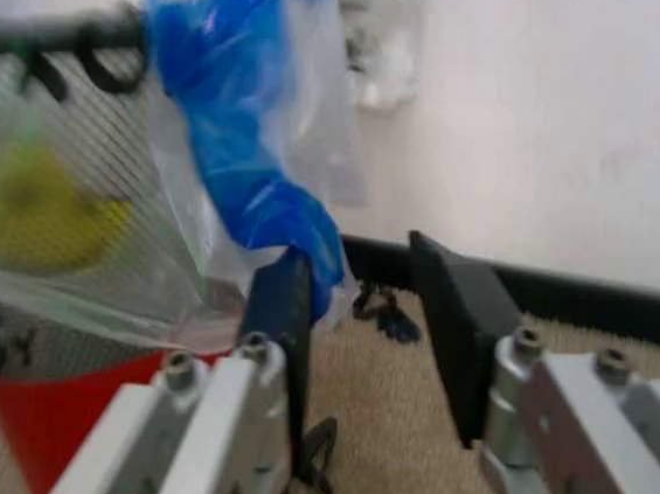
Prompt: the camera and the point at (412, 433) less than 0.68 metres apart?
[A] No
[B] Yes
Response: [B] Yes

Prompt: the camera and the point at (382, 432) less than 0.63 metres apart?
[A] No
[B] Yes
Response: [B] Yes

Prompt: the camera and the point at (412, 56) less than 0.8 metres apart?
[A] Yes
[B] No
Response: [A] Yes

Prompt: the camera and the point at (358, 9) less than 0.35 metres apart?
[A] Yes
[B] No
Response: [B] No

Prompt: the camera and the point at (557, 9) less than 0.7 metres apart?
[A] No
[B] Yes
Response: [B] Yes

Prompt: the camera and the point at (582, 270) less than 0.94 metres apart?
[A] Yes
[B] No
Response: [A] Yes

